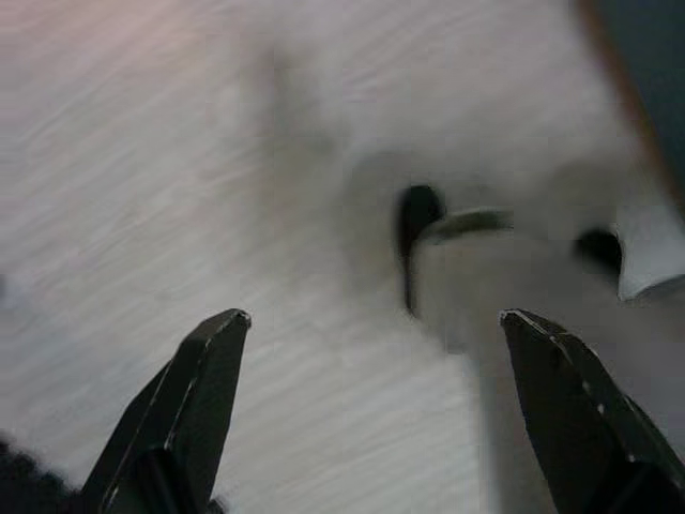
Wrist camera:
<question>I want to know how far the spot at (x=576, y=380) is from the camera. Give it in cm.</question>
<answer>That's 8 centimetres.</answer>
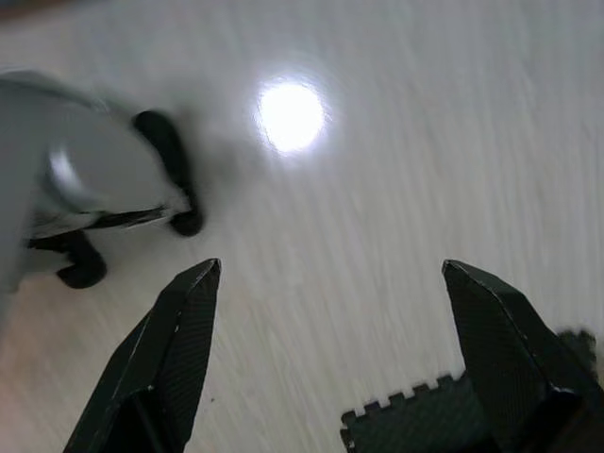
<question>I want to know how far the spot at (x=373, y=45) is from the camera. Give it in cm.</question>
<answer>That's 55 centimetres.</answer>
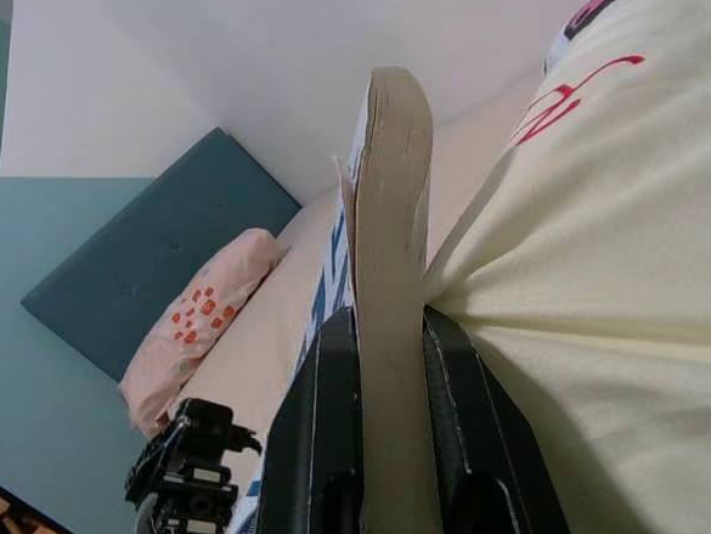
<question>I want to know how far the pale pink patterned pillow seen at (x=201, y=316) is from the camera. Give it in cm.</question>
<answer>That's 116 centimetres.</answer>
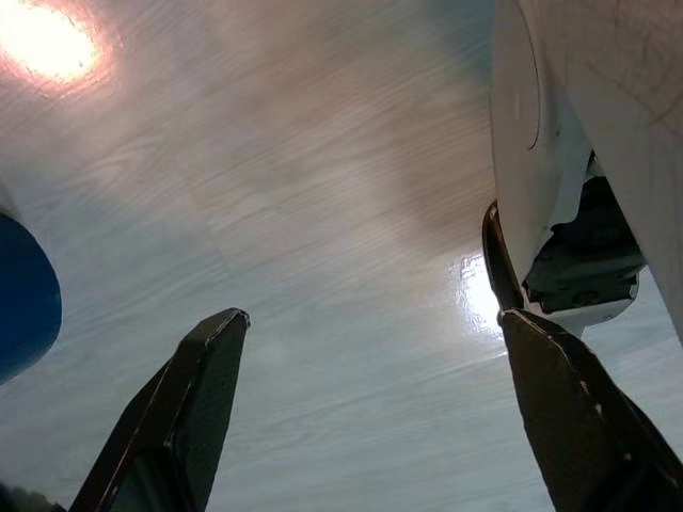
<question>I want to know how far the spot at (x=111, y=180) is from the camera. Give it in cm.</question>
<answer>That's 54 centimetres.</answer>
